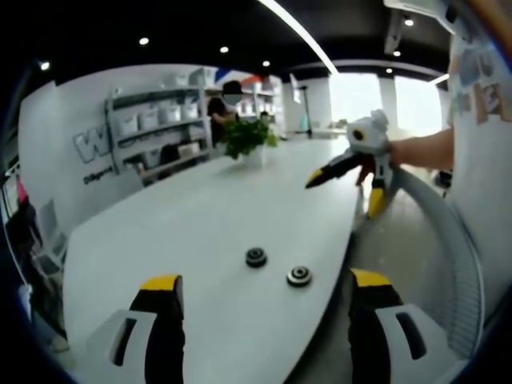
Please work out how wide the potted plant at column 246, row 138 is. [meters]
0.300 m
Which one is farther, camera-wise: the potted plant at column 246, row 138 or the small metal wheel at column 299, row 276?
The potted plant
How far is the potted plant at column 246, row 138 away from the small metal wheel at column 299, row 276, in meters?
0.790 m
